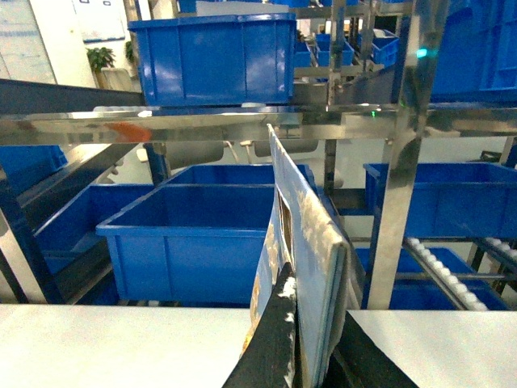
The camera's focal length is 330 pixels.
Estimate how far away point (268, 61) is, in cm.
67.3
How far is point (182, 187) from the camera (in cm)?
94.7
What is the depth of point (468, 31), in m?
0.449
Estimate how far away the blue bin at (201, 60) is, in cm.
69.2
